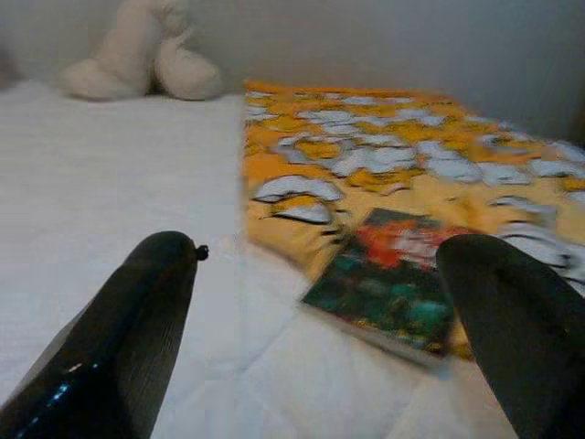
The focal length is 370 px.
Operator: Where along the depth axis is point (495, 344), counting from the camera? No need to be exact.
Robot: roughly 3 inches
Operator: Along the viewing direction, how far away is point (466, 332)? No need to be exact.
Robot: roughly 4 inches
Operator: what is distance of point (145, 244) to the camera
No need to be exact.
Robot: roughly 4 inches
Operator: Which lies at a shorter distance from the camera: point (210, 315) or point (493, 384)?
Robot: point (493, 384)
